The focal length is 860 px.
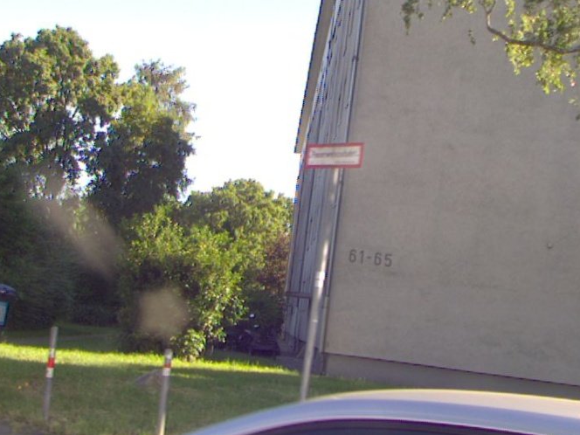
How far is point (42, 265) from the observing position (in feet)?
94.4

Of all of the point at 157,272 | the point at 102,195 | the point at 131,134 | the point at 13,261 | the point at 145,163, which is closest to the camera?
the point at 157,272

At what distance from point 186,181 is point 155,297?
1721 inches

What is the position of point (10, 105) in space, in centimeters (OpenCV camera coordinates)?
(-1557, -594, 4852)

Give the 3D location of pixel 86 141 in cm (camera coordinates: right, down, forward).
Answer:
(-1053, -370, 4493)

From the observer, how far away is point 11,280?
24.5m

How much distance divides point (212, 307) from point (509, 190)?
7.59 metres

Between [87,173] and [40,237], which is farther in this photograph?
[87,173]

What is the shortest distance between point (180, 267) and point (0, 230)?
8547mm

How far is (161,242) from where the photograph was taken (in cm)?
1930

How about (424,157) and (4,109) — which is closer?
(424,157)

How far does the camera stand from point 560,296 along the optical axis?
20611 mm

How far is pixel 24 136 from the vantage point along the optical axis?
45.4 meters

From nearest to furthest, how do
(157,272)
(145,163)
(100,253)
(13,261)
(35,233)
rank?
1. (157,272)
2. (13,261)
3. (35,233)
4. (100,253)
5. (145,163)

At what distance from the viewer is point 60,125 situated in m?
45.3

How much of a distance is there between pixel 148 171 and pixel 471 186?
32.3 m

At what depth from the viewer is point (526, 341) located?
20453 millimetres

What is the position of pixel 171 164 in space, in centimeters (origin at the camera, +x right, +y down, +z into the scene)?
(-758, -314, 5562)

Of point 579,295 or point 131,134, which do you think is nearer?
point 579,295

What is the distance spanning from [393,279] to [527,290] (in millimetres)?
3181

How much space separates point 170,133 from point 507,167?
34111 mm

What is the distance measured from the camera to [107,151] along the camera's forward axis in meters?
45.2

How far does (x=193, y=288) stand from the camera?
19.1 meters
